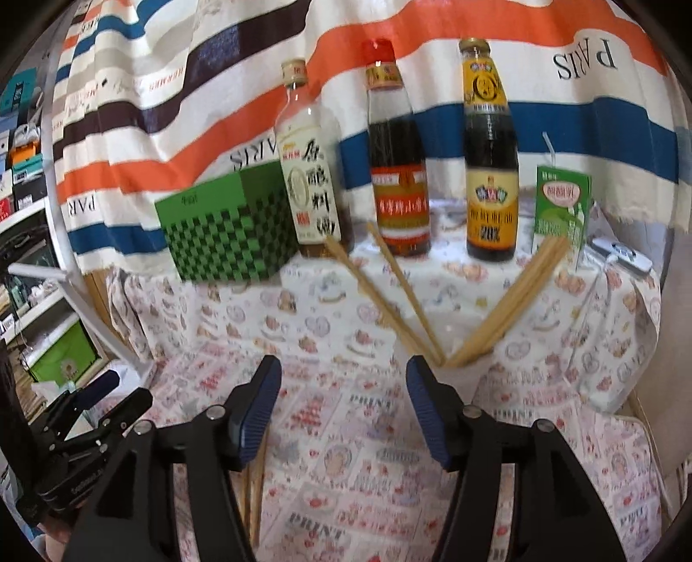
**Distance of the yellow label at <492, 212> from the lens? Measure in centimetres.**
22.4

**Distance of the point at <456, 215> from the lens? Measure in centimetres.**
33.0

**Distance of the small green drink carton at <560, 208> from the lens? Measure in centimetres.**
20.1

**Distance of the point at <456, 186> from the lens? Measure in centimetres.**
26.2

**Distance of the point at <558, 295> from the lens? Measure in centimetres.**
22.2

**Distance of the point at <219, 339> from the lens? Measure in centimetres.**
42.3

